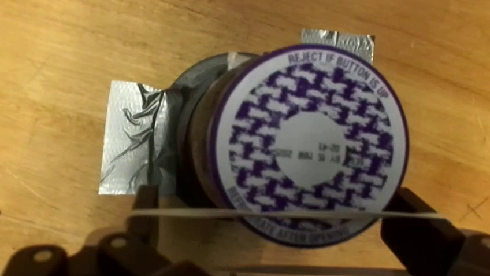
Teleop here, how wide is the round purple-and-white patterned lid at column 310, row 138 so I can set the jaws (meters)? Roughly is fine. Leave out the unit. 0.06
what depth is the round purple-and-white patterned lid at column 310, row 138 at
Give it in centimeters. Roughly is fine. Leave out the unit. 13
